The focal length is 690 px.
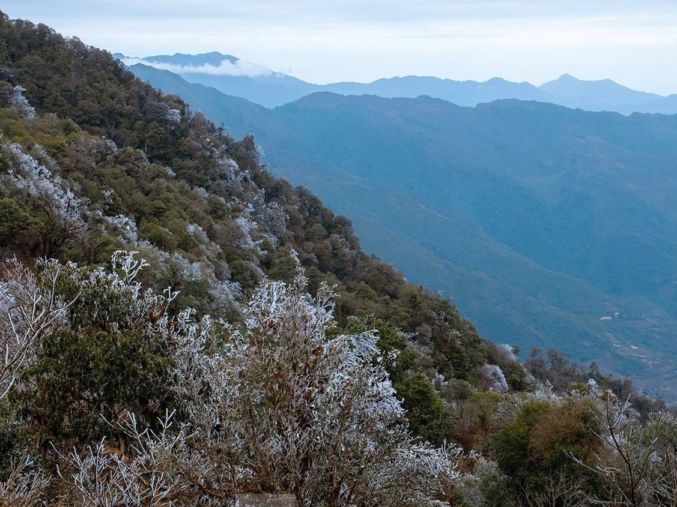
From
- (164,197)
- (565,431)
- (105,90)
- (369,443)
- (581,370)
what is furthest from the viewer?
(581,370)

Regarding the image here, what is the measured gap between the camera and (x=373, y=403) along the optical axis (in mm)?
10484

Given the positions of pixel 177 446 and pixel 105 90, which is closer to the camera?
pixel 177 446

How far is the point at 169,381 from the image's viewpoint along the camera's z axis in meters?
12.8

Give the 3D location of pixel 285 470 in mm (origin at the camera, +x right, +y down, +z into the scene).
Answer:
(-717, 2986, 9676)

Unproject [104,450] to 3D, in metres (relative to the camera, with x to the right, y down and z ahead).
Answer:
(-3.97, 3.35, 12.14)

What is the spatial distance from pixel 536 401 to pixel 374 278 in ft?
98.9

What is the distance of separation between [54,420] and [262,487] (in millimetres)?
4652

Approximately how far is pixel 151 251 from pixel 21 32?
4002 cm

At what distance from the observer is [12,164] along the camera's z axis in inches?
1281

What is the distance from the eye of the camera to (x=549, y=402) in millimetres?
21364

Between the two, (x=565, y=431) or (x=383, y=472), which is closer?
(x=383, y=472)

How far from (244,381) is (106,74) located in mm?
56313

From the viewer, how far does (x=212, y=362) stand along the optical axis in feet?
37.0

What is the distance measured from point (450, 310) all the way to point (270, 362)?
122 ft

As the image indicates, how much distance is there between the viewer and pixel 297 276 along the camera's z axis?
11478mm

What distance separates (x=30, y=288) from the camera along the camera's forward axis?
604 inches

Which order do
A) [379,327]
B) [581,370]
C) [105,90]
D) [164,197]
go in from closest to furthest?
[379,327] < [164,197] < [105,90] < [581,370]

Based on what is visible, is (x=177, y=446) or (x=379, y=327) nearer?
(x=177, y=446)

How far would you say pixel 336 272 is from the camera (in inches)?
2026

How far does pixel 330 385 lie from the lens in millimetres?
10183

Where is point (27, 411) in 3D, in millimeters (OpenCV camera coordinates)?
(-5275, 2691, 12166)

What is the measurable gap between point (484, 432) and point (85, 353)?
1870cm
